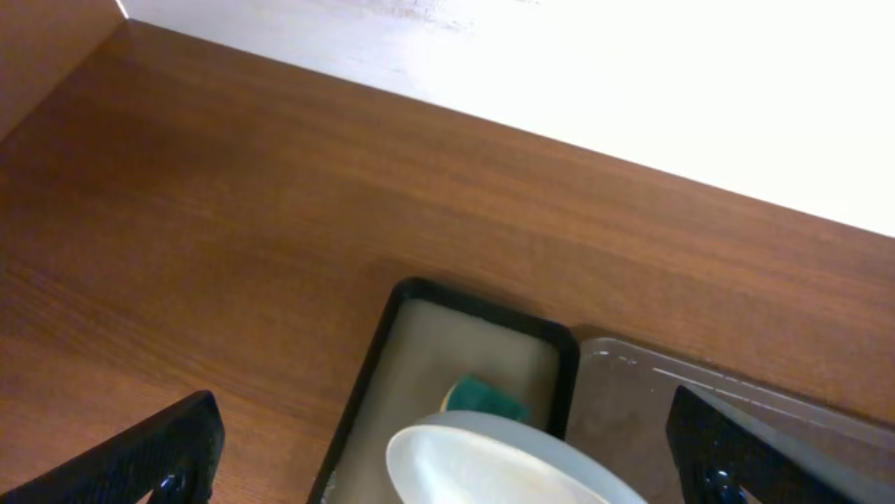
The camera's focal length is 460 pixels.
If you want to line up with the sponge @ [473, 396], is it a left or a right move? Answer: right
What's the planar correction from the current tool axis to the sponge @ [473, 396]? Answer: right by 22 millimeters, down by 223 millimeters
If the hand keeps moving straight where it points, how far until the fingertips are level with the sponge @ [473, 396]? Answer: about 238 millimeters
